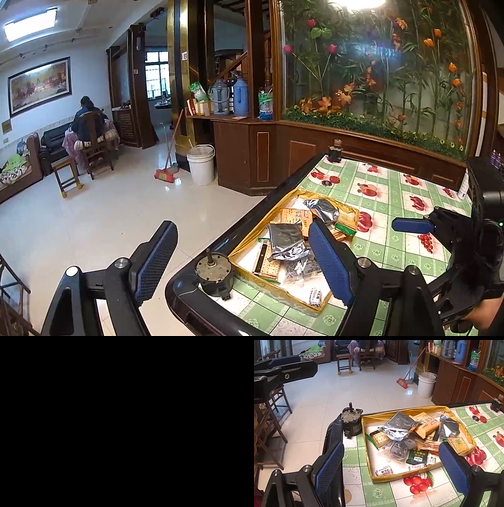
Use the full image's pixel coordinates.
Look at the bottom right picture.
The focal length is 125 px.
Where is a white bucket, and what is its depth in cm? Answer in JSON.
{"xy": [425, 385], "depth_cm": 199.0}
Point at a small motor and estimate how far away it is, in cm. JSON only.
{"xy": [350, 422], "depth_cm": 31.3}
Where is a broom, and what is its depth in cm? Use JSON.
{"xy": [404, 382], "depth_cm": 245.3}
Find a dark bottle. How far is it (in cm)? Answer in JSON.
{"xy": [494, 403], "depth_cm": 49.4}
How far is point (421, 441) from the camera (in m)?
0.303
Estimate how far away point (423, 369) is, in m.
2.243
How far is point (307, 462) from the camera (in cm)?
94.3
